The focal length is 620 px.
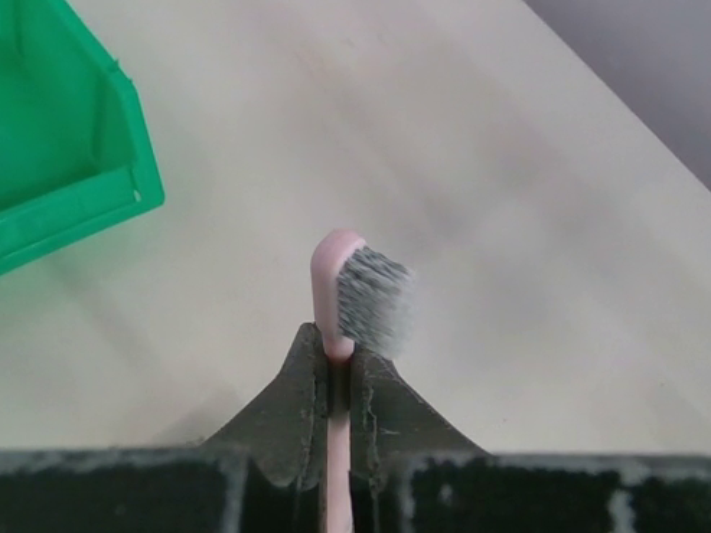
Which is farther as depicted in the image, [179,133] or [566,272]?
[566,272]

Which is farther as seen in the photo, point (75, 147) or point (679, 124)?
point (679, 124)

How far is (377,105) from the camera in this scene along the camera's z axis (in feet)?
1.63

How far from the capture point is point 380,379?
0.10 meters

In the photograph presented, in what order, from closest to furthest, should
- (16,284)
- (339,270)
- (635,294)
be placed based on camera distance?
1. (339,270)
2. (16,284)
3. (635,294)

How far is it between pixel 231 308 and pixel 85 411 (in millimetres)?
96

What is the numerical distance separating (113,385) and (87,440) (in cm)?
3.0

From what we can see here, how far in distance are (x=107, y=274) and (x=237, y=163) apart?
119 mm

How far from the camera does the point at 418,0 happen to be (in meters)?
0.59

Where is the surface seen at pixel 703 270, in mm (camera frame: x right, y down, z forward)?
(308, 3, 550)

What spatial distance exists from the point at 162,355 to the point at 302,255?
0.364ft

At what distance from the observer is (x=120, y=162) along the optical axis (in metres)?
0.35

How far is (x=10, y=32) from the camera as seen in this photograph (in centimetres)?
38.0

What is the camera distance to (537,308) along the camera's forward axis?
0.45 m

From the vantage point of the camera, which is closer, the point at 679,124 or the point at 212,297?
the point at 212,297

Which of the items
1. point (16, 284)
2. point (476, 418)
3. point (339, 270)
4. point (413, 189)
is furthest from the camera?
point (413, 189)

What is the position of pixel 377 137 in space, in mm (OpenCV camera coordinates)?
(17, -100, 479)

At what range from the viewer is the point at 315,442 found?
82 mm

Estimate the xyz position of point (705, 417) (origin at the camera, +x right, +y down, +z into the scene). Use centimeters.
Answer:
(26.3, 11.3, 46.4)

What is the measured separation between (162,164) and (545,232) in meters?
0.30

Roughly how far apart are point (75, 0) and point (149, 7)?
51 millimetres

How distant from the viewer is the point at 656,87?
25.74 inches

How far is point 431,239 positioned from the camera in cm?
44.9
